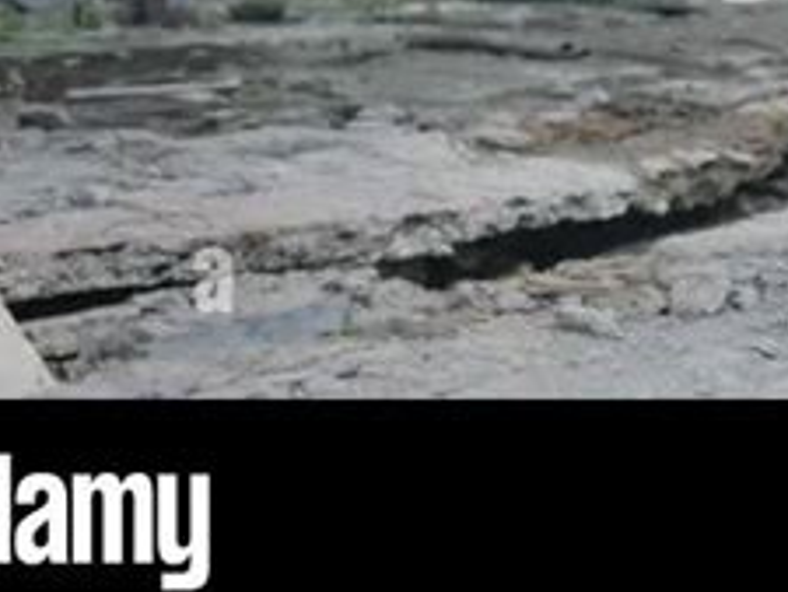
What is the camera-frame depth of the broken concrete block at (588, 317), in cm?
506.6
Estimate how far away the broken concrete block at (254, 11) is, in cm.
1247.3
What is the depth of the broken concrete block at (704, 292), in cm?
528.9
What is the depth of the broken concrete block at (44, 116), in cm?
762.1
